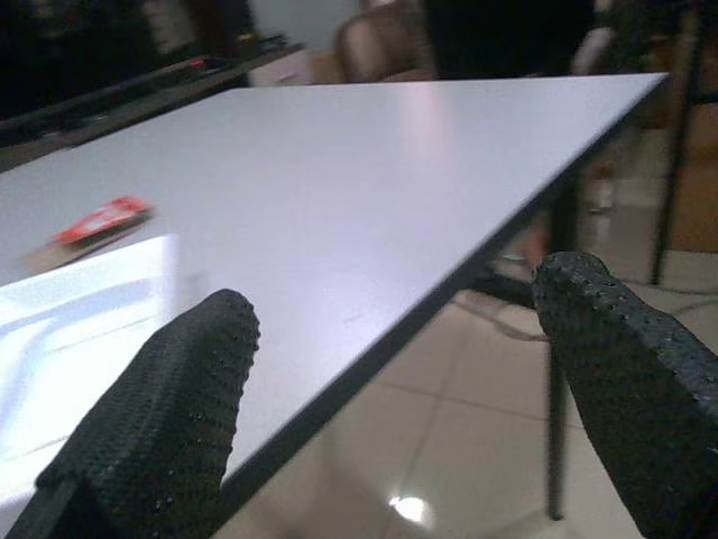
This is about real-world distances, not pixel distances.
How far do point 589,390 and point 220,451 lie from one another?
6.7 centimetres

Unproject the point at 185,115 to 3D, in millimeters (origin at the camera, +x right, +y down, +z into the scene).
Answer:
(-315, -276, 814)

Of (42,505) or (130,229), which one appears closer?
(42,505)

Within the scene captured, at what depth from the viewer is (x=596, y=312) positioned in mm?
78

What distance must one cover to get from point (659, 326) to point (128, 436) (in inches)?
3.01

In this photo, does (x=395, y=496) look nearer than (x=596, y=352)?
No

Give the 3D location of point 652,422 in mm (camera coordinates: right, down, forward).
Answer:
(42, 22, 66)

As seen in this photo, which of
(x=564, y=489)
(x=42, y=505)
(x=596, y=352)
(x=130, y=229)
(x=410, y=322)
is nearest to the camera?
(x=42, y=505)

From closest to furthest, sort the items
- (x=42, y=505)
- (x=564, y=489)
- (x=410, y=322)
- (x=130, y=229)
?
(x=42, y=505) < (x=410, y=322) < (x=130, y=229) < (x=564, y=489)

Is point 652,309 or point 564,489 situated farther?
point 564,489

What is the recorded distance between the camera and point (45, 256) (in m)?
0.41

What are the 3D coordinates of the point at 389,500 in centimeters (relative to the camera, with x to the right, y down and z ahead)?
(5.5, 46.3, 91.8)

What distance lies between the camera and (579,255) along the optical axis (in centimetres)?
9.1

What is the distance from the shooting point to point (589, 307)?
0.264 feet

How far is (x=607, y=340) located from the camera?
0.08 metres

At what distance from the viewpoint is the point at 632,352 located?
0.07 meters

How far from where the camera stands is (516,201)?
1.078ft

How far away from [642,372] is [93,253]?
42.7cm

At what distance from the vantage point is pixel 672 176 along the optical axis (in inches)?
44.12

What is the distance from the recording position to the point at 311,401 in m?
0.21

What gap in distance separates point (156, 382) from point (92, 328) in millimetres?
270

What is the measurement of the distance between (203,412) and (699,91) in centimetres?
127.2

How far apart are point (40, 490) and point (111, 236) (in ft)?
1.34
